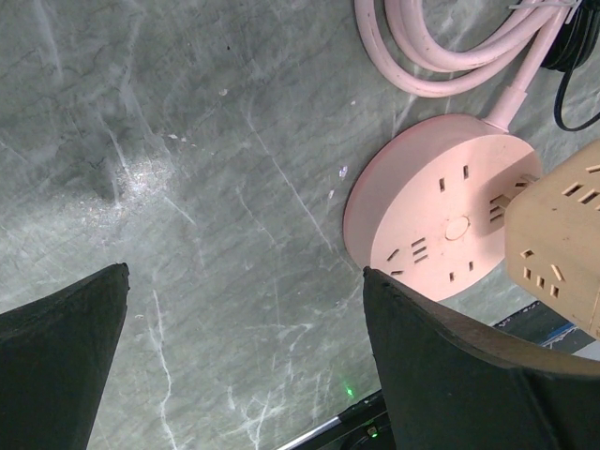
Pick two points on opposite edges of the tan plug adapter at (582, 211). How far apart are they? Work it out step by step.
True span ≈ 7.4 cm
Opposite edges: (582, 149), (582, 328)
Span in the image = 328 - 149 = 179 px
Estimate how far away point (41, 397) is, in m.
0.091
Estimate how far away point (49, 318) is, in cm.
9.5
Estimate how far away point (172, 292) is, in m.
0.206
